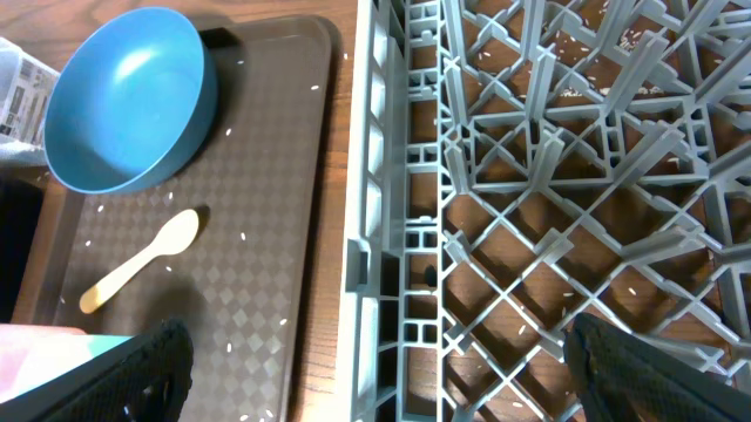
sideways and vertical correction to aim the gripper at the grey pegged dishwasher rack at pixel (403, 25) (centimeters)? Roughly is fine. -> right: 3 cm and up: 8 cm
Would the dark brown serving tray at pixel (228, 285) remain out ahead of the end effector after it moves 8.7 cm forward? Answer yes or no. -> yes
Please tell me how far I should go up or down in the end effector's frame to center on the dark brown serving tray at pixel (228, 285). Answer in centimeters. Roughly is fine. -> down: 13 cm
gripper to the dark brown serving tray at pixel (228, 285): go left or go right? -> left
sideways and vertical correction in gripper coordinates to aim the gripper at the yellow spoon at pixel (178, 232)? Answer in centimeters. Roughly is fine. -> left: 19 cm and down: 10 cm
